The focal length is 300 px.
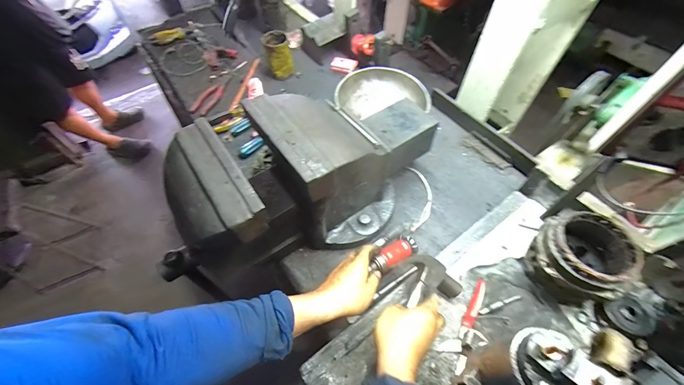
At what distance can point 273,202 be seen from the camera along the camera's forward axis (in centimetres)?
51.2

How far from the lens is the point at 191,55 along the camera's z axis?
1033 mm

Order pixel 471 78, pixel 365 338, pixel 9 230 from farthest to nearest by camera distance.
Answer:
1. pixel 9 230
2. pixel 471 78
3. pixel 365 338

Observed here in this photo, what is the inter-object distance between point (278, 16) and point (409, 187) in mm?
771

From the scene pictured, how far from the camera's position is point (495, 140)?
0.74m

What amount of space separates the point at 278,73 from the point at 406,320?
0.81 meters

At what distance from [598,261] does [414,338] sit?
14.61 inches

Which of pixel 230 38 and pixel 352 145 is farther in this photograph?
pixel 230 38

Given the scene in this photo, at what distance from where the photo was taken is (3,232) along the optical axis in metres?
1.07

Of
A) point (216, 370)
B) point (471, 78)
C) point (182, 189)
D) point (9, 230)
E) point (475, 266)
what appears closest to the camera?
point (216, 370)

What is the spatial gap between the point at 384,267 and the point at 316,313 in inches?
6.68

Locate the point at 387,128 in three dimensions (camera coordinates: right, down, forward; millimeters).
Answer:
(92, -130, 610)

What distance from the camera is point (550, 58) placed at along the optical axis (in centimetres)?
92.3

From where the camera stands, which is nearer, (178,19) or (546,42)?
(546,42)

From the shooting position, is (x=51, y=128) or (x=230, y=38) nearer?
(x=230, y=38)

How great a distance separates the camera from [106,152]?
1860 mm

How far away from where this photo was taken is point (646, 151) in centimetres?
38.6

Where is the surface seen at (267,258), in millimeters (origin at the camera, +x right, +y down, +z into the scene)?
(-143, 126, 574)

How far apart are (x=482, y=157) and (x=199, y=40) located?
3.352 feet

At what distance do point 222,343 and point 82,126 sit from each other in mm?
1818

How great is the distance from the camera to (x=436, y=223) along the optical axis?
66.5 centimetres

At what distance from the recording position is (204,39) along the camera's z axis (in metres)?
1.07

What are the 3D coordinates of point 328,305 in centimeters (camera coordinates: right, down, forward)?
(-1.9, 16.3, 43.3)
